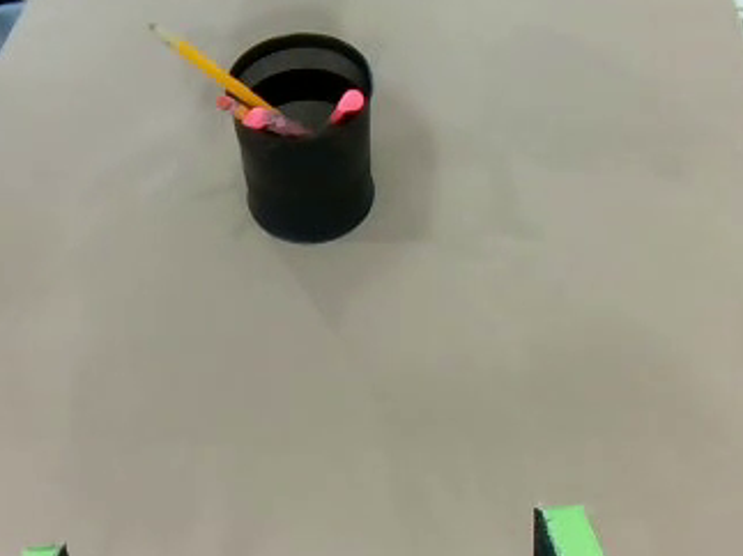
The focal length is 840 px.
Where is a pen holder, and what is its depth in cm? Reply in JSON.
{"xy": [313, 189], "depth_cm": 47.3}
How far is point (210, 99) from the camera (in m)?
0.59
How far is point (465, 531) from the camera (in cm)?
42.4
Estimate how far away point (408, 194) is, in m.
0.53
